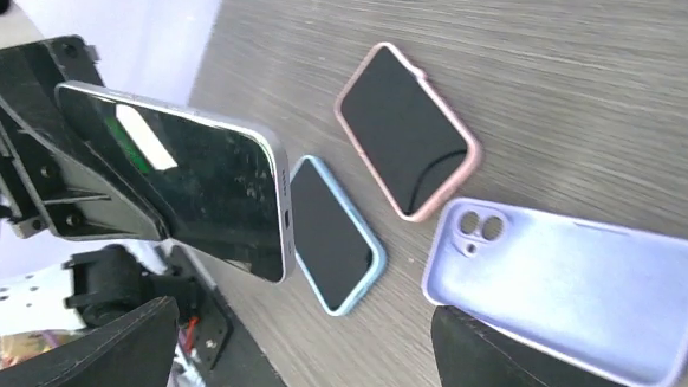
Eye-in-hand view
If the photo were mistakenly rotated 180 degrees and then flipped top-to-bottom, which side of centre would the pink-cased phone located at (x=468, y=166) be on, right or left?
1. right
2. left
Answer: 2.
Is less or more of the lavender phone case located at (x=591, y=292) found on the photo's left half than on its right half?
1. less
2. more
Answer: 1.
